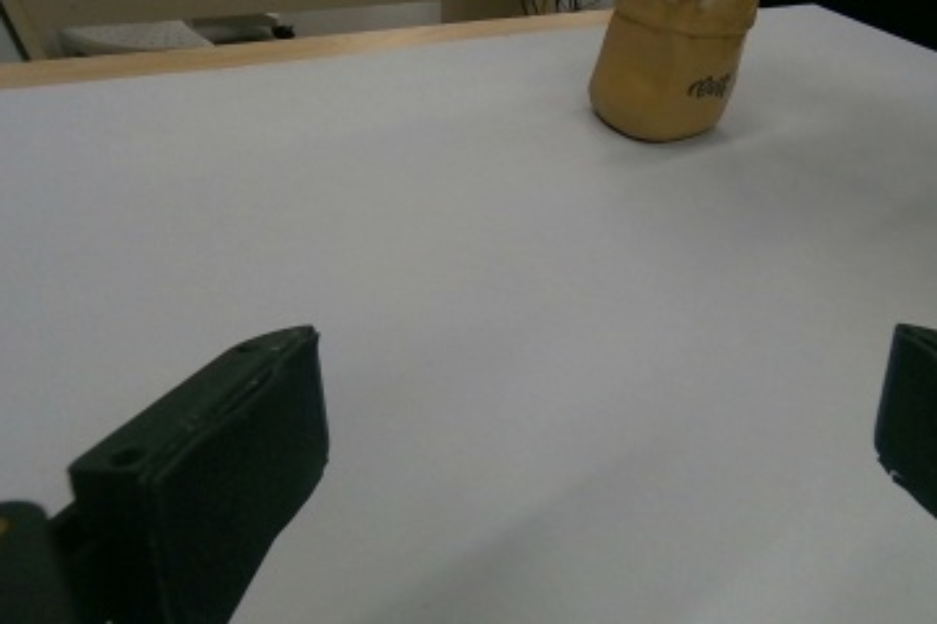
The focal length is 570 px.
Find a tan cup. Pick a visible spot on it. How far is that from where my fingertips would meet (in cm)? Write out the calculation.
Where the fingertips would meet: at (589, 348), depth ≈ 11.4 cm
Tan cup: at (672, 45), depth ≈ 29.1 cm
Ahead = object depth − fingertip depth = 29.1 − 11.4 = 17.7 cm
Right of the fingertips ≈ 5.8 cm
Down from the fingertips ≈ -14.4 cm
Distance = √(ahead² + right² + down²) = √(17.7² + 5.8² + (-14.4)²) = 23.5 cm
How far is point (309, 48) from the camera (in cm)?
42.3
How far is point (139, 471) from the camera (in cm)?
5.3
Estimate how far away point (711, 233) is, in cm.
26.6
